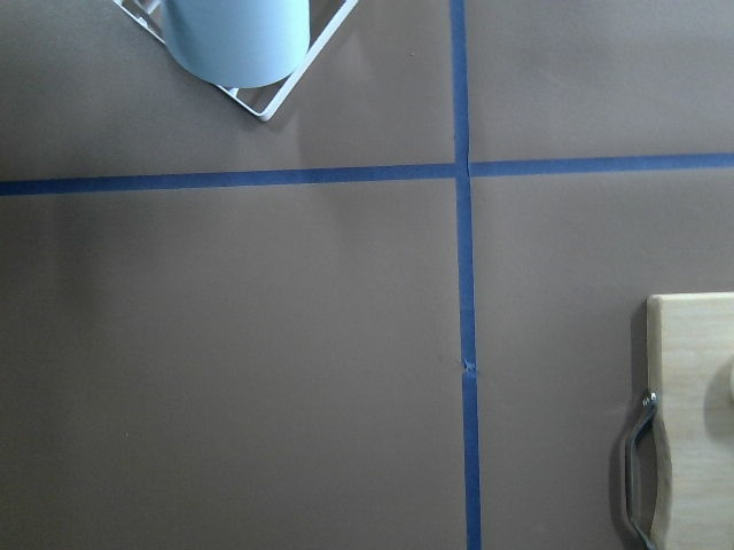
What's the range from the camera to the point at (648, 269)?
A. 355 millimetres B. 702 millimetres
A
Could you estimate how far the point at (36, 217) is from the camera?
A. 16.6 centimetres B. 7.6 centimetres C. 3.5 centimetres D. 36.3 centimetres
D
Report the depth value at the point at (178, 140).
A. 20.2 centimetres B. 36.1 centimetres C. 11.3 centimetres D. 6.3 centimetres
B
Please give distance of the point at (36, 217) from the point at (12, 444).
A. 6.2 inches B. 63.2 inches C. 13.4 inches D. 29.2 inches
A
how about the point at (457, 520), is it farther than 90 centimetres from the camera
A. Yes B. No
B
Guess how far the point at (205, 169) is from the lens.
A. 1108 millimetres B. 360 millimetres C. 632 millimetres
B
